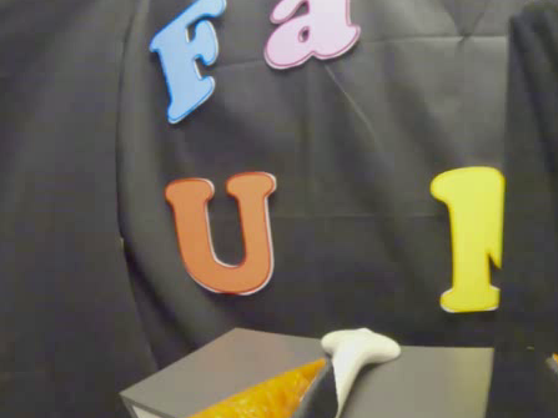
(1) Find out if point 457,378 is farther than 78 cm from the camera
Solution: Nope.
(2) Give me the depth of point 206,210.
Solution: Roughly 91.0 cm.
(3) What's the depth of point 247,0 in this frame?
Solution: Roughly 83.2 cm.
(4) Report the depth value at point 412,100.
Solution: Roughly 67.5 cm.
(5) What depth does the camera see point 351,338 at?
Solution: Roughly 53.0 cm.
